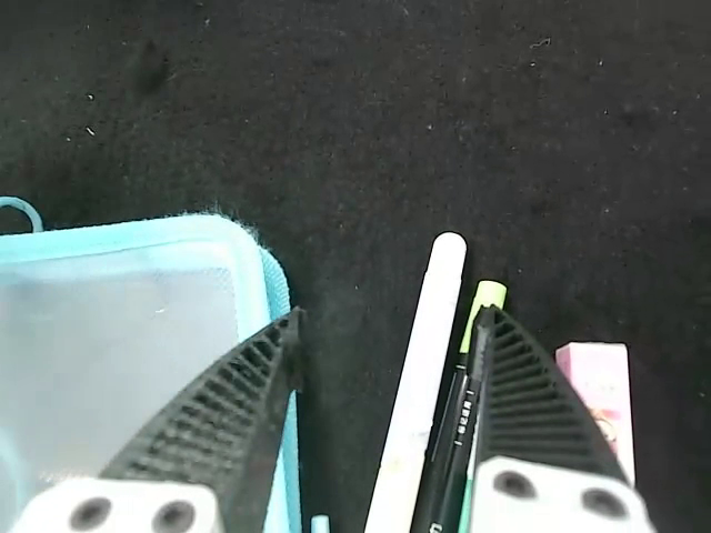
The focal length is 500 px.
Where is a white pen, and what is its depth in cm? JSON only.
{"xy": [420, 366], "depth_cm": 15.8}
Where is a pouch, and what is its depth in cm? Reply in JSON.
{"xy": [110, 333], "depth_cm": 19.0}
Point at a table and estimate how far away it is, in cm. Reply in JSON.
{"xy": [334, 110], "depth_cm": 20.5}
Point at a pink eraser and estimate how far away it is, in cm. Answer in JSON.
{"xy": [596, 392], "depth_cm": 13.9}
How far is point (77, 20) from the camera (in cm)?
24.2
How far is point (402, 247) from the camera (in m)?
0.18
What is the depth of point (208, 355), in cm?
17.2
